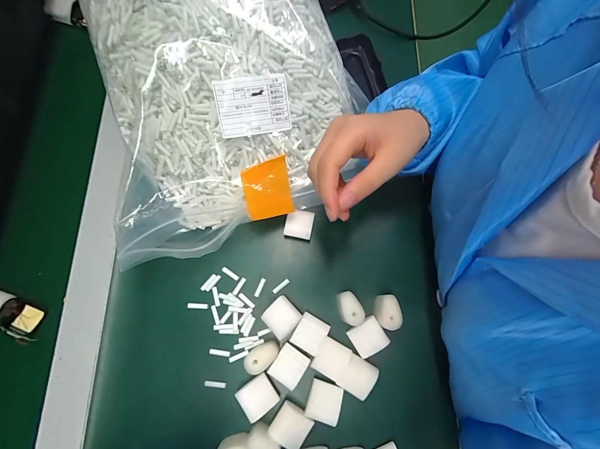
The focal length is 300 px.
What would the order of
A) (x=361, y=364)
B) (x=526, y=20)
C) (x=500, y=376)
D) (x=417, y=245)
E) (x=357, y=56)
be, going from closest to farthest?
(x=500, y=376) → (x=526, y=20) → (x=361, y=364) → (x=417, y=245) → (x=357, y=56)

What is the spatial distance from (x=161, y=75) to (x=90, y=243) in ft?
0.699

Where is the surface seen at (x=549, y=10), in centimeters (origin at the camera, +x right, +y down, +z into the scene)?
(17.6, -15.1, 20.9)

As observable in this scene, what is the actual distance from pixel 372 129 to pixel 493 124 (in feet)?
0.306

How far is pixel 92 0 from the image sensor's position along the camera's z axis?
34.5 centimetres

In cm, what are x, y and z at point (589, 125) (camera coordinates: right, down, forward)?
(14.4, -4.9, 14.7)

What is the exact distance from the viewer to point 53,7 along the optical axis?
1.481 feet

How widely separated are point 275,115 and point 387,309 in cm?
24.7

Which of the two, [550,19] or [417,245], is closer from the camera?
[550,19]

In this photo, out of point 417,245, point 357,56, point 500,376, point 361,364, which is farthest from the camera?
point 357,56

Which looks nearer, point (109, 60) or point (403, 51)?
point (109, 60)

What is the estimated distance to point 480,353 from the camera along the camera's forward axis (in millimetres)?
217

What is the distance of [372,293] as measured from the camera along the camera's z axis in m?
0.351

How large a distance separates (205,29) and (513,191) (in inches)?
13.08

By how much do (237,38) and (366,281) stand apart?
315 mm

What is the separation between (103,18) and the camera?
333 mm

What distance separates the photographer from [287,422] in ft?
1.003

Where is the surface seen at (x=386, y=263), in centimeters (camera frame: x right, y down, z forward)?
(10.5, 4.7, 35.7)

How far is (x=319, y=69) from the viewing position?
1.189 feet

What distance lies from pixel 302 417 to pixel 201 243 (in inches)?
8.45

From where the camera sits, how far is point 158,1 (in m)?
0.315

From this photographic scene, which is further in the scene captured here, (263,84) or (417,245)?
(417,245)

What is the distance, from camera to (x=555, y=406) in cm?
15.8
